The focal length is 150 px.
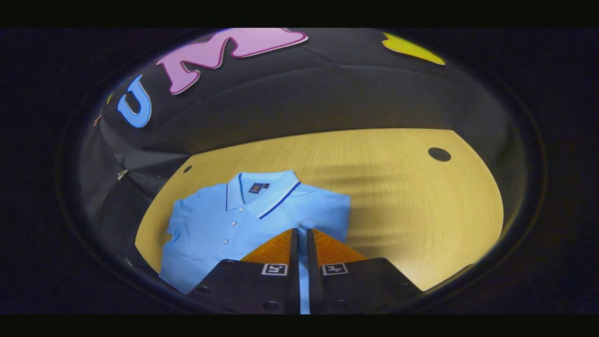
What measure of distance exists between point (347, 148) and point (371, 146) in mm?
60

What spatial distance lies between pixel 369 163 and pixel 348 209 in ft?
0.43

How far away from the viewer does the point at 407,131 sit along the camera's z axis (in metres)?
0.33

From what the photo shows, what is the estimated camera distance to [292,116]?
0.39 metres

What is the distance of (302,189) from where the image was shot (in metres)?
0.27

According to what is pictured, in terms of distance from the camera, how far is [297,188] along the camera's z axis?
27.8 centimetres

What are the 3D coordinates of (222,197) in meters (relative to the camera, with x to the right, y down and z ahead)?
(-0.184, 0.069, 0.317)

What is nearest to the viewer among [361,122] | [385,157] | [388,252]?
[388,252]

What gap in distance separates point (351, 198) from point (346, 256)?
0.17 metres

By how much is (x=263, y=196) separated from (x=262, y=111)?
0.871ft

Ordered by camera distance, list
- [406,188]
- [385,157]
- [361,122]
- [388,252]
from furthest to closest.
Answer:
[361,122], [385,157], [406,188], [388,252]

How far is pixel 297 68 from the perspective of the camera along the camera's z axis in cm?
24.8

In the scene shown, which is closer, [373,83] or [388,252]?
[388,252]

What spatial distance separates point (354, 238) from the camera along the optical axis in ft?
0.62

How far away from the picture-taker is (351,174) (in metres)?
0.28

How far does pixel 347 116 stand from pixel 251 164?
30.9 centimetres

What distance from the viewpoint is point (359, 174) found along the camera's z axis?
0.906 feet

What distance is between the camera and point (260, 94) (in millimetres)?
319

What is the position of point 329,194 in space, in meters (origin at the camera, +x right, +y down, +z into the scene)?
(0.050, 0.043, 0.252)

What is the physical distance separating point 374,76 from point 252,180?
39.7 cm

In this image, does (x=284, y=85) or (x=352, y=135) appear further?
(x=352, y=135)

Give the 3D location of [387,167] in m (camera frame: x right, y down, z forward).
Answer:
(0.177, -0.011, 0.266)
